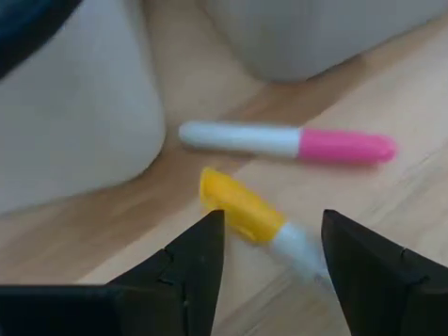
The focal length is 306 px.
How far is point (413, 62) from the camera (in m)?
0.152
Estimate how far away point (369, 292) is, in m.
0.074
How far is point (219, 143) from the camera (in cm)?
13.2
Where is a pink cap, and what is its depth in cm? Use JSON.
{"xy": [347, 146], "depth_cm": 12.5}
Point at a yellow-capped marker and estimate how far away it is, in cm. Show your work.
Pixel: (250, 214)
Edge pixels: (254, 243), (278, 211)
Size in pixels = √((278 − 254)² + (243 − 211)²) = 40 px
True size ≈ 1.5 cm
Distance = focal length × true size / size in pixels = 306 × 1.5 / 40 = 11.5 cm
